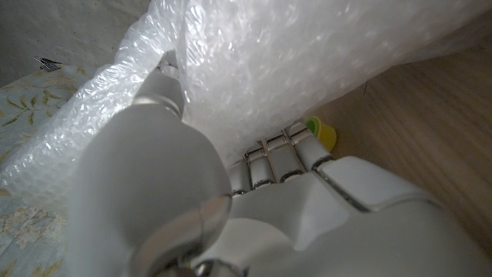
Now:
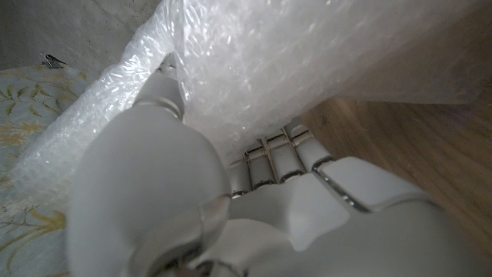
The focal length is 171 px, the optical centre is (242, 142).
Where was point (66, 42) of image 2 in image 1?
[53, 41]
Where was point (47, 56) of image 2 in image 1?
[41, 60]
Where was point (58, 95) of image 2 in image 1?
[66, 95]
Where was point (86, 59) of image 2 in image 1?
[78, 54]
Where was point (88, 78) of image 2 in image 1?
[87, 72]
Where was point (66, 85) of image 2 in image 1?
[70, 85]
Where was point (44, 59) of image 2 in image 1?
[41, 64]
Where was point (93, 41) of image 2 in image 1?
[78, 31]
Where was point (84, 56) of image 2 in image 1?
[76, 51]
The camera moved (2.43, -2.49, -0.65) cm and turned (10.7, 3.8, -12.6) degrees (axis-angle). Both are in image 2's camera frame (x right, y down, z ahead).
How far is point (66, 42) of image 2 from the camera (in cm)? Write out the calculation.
Match in image 1: (53, 41)
Lens distortion: small, but non-square pixels can throw off triangulation
Depth ≈ 87.4 cm
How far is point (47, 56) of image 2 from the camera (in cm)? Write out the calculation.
Match in image 1: (41, 60)
Lens distortion: small, but non-square pixels can throw off triangulation
Depth ≈ 72.8 cm
